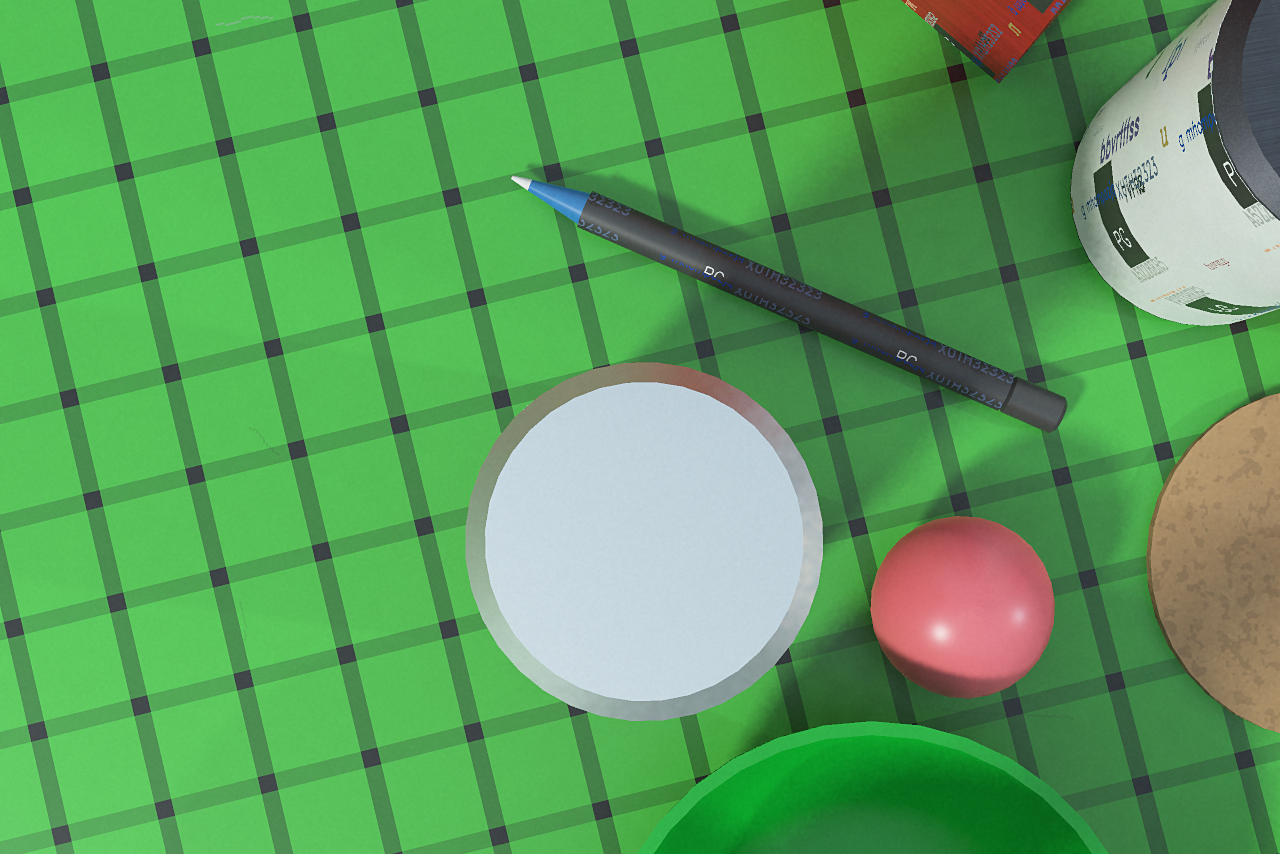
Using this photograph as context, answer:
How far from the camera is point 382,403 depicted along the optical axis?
0.457m

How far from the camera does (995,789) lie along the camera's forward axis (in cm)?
42.2

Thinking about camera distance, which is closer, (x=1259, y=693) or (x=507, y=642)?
(x=507, y=642)

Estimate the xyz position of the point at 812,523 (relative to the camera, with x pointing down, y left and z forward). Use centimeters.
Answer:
(1.8, -3.2, 33.5)

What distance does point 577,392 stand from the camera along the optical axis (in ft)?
1.100

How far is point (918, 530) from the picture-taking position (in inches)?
16.90

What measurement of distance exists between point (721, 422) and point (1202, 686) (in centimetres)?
18.0

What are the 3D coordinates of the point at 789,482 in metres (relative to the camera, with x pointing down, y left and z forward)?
(0.010, -0.027, 0.333)

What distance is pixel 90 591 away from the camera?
454 millimetres

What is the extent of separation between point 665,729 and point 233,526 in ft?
0.388

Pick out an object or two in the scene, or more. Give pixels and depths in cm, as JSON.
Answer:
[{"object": "pen", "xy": [805, 305], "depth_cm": 44.8}]

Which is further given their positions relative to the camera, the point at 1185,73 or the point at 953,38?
the point at 953,38

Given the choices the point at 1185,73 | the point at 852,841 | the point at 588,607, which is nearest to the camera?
the point at 588,607

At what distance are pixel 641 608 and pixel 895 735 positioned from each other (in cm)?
9.6

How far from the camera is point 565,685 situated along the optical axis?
332 millimetres

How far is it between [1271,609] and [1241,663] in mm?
15

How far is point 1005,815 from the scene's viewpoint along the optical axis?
0.427 m

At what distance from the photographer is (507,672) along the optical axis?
1.486 ft
